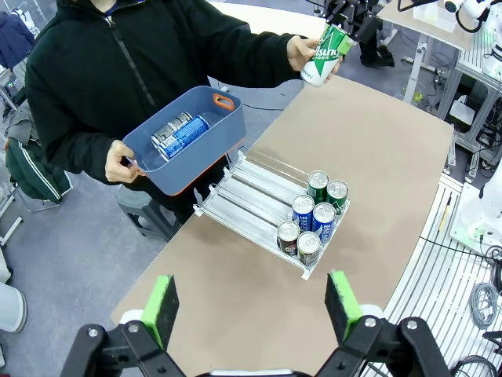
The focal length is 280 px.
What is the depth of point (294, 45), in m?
0.611
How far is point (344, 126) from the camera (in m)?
0.919
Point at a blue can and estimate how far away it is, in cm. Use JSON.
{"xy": [185, 131], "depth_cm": 65.5}
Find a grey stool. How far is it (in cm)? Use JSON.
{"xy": [136, 204], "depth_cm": 147.0}
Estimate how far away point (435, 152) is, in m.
0.811
